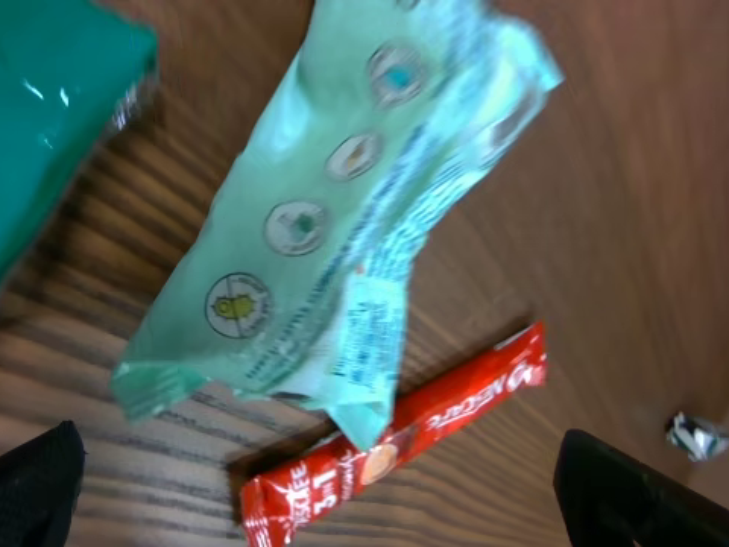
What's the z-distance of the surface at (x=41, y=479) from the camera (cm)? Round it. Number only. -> 8
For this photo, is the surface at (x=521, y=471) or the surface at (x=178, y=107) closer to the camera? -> surface at (x=178, y=107)
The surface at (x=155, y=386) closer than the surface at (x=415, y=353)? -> yes
